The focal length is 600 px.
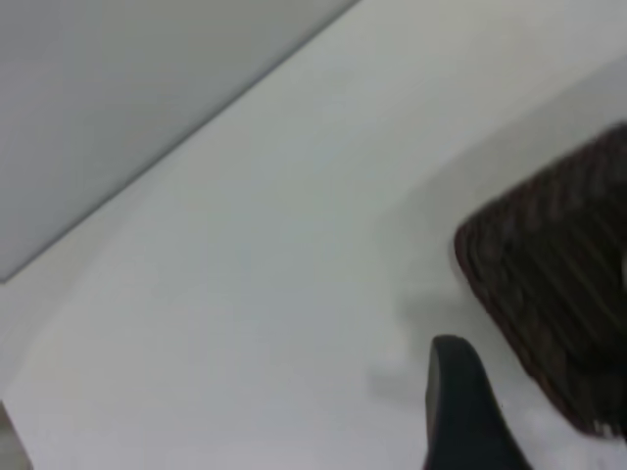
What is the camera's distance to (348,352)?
0.578 metres

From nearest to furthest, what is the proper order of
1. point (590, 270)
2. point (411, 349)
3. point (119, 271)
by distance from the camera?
point (590, 270) < point (411, 349) < point (119, 271)

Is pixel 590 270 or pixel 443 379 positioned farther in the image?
pixel 590 270

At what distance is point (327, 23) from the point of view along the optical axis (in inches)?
24.87

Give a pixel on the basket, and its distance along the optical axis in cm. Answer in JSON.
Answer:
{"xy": [558, 293], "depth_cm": 51.4}

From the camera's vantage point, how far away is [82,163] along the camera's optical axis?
1.987ft

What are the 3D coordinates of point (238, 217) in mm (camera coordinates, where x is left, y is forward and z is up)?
(85, 628, 26)

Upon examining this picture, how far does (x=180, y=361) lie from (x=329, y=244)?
0.648 ft

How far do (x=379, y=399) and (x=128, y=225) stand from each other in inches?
12.91

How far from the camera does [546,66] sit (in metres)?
0.566

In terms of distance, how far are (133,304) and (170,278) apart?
1.98 inches

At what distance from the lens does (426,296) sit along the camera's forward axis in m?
0.566

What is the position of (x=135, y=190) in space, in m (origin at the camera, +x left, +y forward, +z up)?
(0.203, 0.665, 0.057)

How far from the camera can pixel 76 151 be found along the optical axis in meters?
0.585

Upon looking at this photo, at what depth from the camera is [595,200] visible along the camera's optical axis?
1.675ft

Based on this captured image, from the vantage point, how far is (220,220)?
633mm

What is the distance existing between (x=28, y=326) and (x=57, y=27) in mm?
360

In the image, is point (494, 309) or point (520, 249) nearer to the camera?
point (494, 309)
